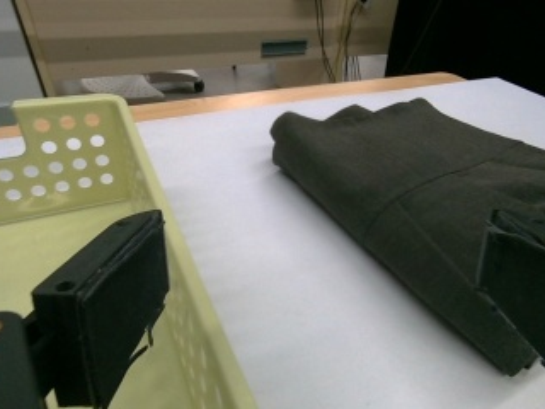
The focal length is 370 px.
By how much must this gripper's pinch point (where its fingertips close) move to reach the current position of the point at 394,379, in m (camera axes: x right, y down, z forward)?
(0.051, 0.084, 0.077)

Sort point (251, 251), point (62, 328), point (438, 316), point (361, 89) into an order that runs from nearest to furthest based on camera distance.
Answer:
point (62, 328), point (438, 316), point (251, 251), point (361, 89)

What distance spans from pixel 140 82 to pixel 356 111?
5.647 ft

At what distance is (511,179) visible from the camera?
0.270 meters

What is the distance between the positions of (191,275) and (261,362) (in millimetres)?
88

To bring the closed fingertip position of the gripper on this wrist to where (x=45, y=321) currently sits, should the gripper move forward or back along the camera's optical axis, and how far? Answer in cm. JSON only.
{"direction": "back", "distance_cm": 4.9}

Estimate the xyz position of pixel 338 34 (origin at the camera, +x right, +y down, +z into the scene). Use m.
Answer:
(0.285, -0.734, 1.587)

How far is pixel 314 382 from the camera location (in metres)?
0.188

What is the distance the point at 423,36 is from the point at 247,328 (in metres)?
1.454

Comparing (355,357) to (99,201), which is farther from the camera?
(99,201)

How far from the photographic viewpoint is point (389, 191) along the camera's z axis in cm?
25.5

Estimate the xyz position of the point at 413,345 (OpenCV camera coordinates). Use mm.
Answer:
(80, 80, 207)

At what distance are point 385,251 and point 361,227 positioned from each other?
2.4cm

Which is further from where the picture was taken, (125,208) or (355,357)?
(125,208)

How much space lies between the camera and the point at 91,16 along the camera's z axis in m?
1.208

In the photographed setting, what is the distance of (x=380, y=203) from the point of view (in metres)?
0.249

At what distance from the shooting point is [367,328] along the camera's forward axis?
21.5 centimetres

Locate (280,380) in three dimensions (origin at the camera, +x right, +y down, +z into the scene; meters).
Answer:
(0.004, 0.090, 0.188)

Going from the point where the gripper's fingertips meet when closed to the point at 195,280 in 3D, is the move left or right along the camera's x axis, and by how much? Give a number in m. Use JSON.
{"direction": "left", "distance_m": 0.040}

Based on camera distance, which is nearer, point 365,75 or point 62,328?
point 62,328

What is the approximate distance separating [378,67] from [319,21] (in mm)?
611

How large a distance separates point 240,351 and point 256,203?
0.132 metres

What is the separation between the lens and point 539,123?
0.472 meters

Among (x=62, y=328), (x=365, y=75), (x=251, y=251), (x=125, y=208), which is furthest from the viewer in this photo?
(x=365, y=75)

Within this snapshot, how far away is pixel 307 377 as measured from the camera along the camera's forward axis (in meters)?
0.190

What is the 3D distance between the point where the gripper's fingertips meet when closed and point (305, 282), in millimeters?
135

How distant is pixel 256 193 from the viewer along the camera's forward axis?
0.316 meters
